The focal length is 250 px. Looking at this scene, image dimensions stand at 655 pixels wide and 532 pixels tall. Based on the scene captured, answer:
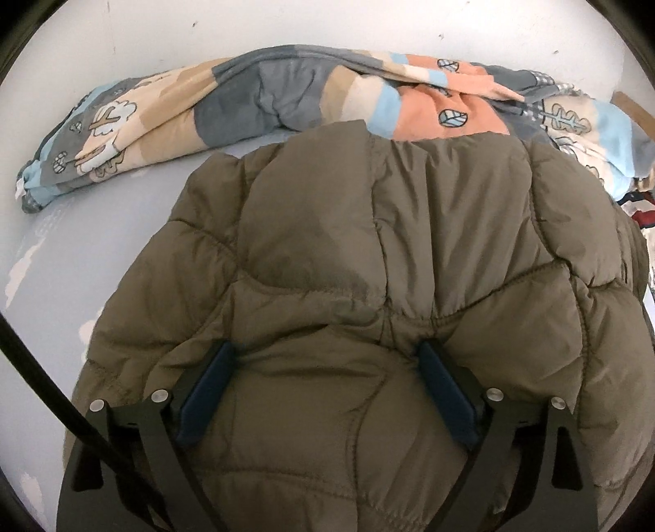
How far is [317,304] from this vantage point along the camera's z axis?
0.316ft

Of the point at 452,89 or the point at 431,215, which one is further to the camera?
the point at 452,89

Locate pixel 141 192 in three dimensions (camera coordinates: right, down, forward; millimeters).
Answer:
(-261, -117, 273)

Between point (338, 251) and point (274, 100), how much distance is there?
0.954ft

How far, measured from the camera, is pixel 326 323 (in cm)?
9.9

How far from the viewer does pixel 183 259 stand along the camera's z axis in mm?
111

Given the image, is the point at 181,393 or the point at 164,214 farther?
the point at 164,214

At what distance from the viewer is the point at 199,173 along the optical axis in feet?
0.428

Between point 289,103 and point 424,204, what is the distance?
0.273 m

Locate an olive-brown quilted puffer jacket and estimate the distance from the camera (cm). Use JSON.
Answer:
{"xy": [369, 254], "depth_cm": 10.0}

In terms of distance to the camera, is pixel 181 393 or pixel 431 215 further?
pixel 431 215

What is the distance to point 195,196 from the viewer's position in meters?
0.126

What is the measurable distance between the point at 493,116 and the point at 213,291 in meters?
0.394

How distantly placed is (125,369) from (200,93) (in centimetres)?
34.1

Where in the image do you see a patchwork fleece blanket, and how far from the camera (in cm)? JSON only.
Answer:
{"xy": [262, 94], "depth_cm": 26.1}

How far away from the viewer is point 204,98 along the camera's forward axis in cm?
25.1

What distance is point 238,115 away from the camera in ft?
0.907

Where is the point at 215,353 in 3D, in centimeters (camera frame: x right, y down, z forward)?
(-4.4, 3.2, 9.1)

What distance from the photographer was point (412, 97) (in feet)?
0.830
